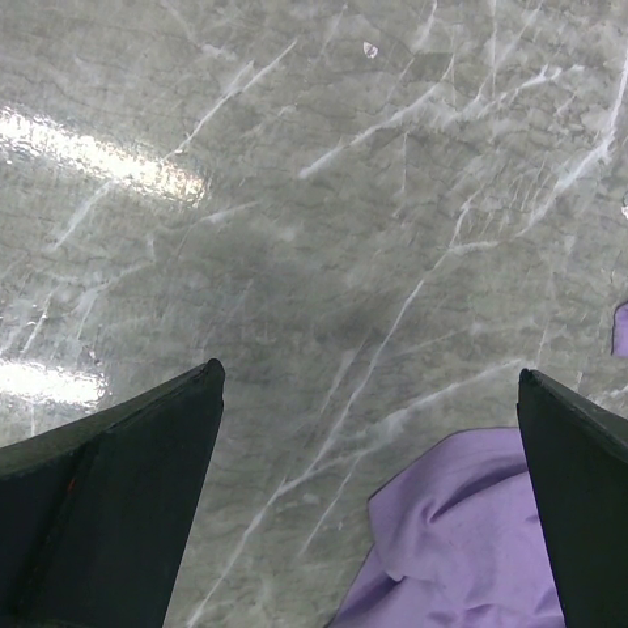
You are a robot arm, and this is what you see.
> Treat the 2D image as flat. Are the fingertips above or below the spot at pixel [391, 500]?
above
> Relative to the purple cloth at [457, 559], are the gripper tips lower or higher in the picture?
higher
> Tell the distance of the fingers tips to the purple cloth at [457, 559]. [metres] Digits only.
0.172
